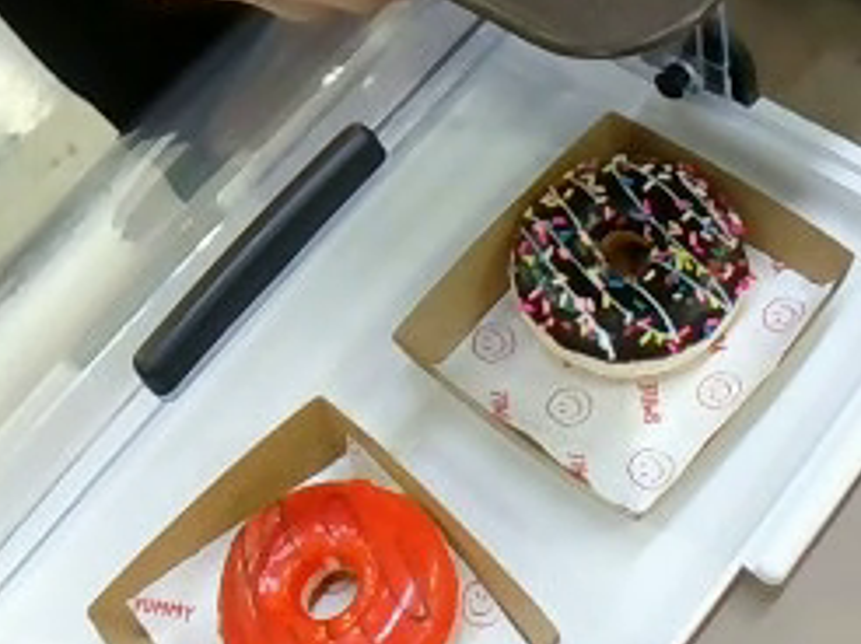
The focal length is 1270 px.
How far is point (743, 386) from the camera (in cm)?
49.1
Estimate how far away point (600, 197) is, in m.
0.510
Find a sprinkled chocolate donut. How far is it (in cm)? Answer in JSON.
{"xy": [628, 260], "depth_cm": 49.7}
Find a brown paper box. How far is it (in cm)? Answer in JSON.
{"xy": [316, 435], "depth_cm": 49.9}
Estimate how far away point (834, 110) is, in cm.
55.7
